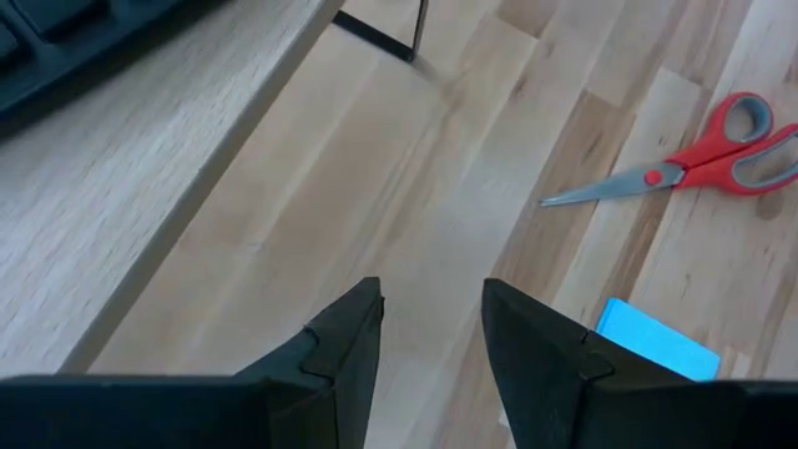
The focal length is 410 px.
### What is the scissors at (698, 162)'s position relative to the fingertips, in the tool frame? Use centimetres.
19.6 right, then 0.4 up, then 18.1 forward

